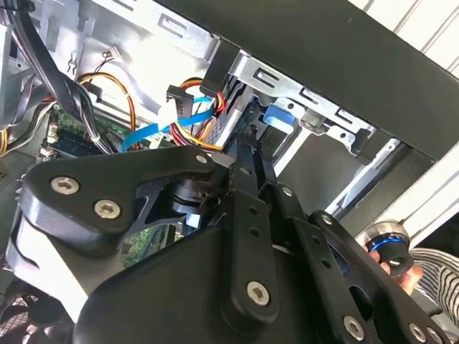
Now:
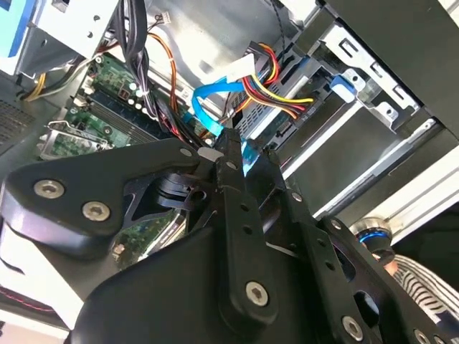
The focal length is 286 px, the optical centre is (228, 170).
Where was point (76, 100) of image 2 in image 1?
[42, 150]
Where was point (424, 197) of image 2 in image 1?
[440, 194]
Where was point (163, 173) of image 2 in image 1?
on the gripper
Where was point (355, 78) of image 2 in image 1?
[290, 106]
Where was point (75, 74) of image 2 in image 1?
[39, 123]
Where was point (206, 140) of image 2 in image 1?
hidden
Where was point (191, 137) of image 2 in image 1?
hidden
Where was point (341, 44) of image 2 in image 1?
[256, 75]
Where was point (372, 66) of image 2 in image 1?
[302, 93]
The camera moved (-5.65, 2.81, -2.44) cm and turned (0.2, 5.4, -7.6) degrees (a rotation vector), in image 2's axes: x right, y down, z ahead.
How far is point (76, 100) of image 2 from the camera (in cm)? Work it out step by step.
Same point in image 1: (42, 150)
Lens distortion: small
Corrected for the turn = (42, 150) rotated by (-0.2, -5.4, 7.6) degrees = (6, 122)
Shift in x = 6 − 76 = -70 px
Pixels from centre = 6 − 228 = -222 px
Depth = (focal length × move right − pixels from centre × move ahead) / shift = (286 × (-5.65) − (-222) × (-2.44)) / (-70) = (-1615.9 − 541.68) / (-70) = -2157.58 / (-70) = 30.8 cm
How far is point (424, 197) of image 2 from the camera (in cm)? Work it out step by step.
Same point in image 1: (440, 194)
Lens distortion: small
Corrected for the turn = (440, 194) rotated by (-0.2, -5.4, 7.6) degrees = (396, 218)
Shift in x = 396 − 424 = -28 px
Pixels from centre = 396 − 228 = 168 px
Depth = (focal length × move right − pixels from centre × move ahead) / shift = (286 × (-5.65) − 168 × (-2.44)) / (-28) = (-1615.9 − (-409.92)) / (-28) = -1205.98 / (-28) = 43.1 cm
